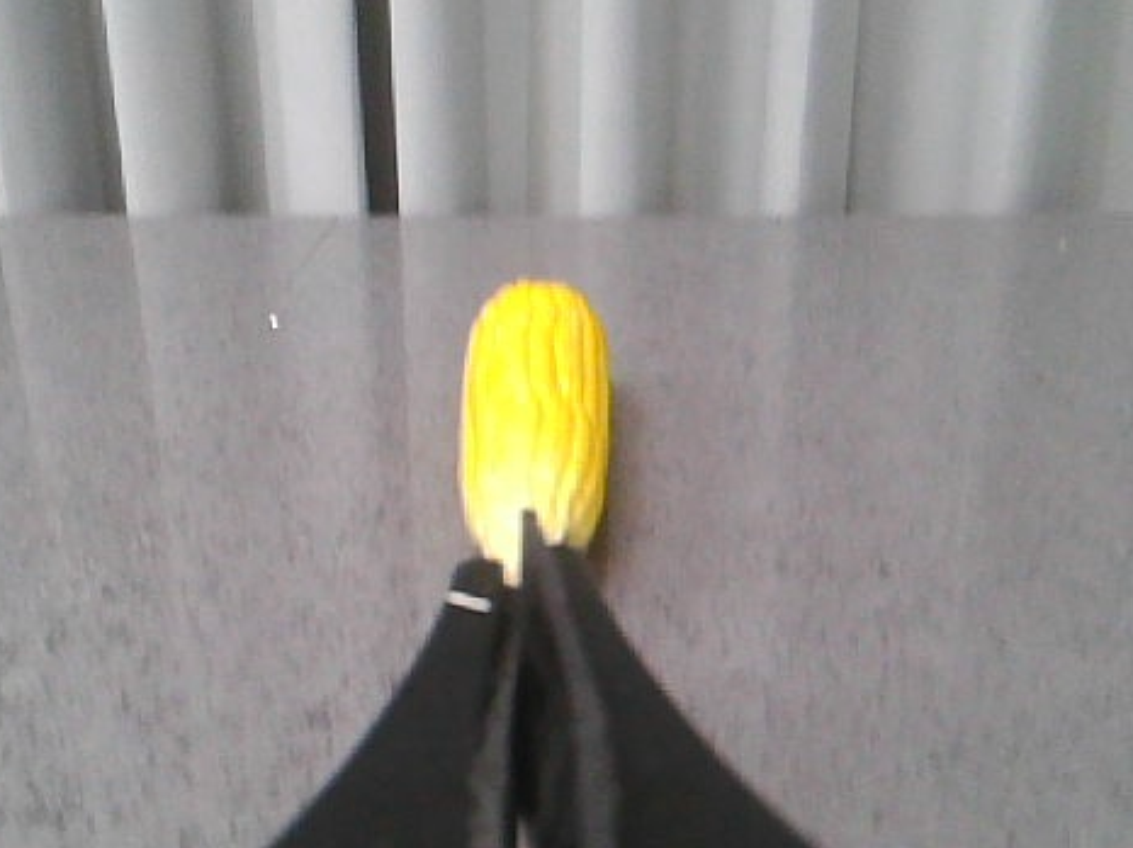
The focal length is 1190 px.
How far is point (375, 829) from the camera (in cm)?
7.0
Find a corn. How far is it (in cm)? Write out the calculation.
Pixel: (536, 375)
Endpoints: (463, 432), (609, 432)
Size in pixels = 609 - 463 = 146 px
Real size ~ 4.4 cm
Distance from the camera = focal length * real size / size in pixels = 1190 * 4.4 / 146 = 35.9 cm
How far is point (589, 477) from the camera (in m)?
0.341
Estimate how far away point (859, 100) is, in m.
0.737
